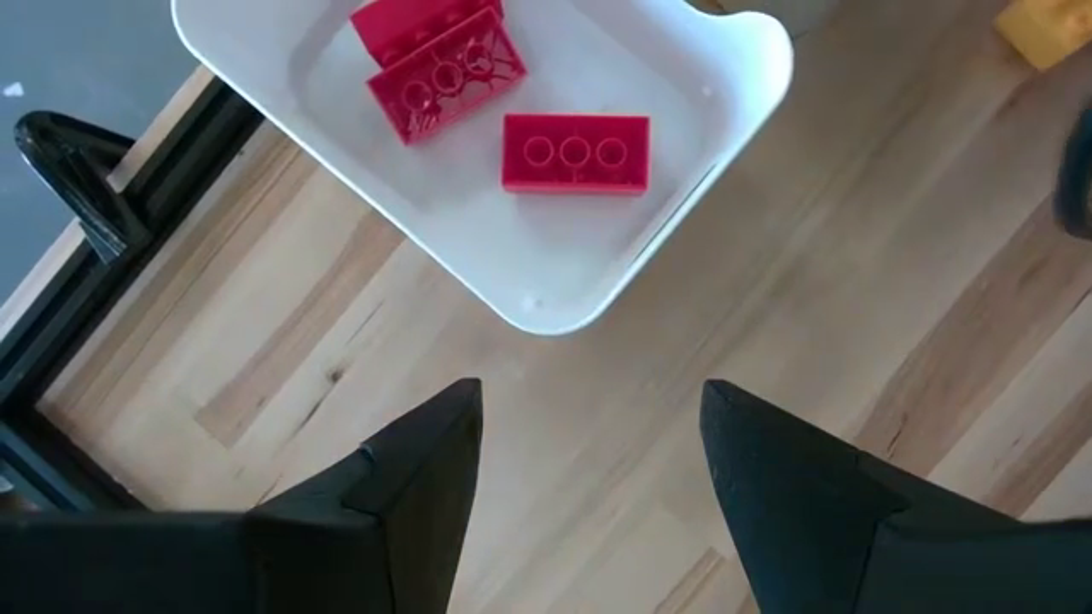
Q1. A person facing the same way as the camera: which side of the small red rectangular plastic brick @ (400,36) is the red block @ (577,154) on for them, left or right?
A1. Right

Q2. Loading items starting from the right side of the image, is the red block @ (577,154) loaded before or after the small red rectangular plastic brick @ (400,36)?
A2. Before

